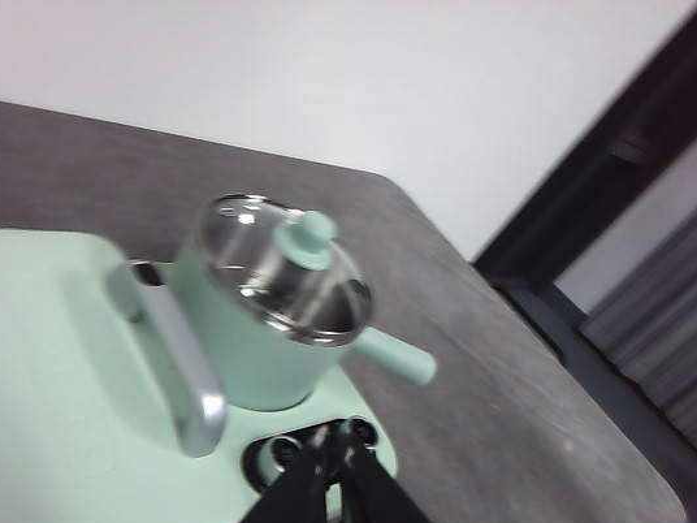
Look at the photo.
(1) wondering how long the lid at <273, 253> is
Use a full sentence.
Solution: Measured along its longest side, the lid at <273, 253> is about 15 centimetres.
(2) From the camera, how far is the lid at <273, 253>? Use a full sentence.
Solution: In this image, the depth of the lid at <273, 253> is roughly 45 centimetres.
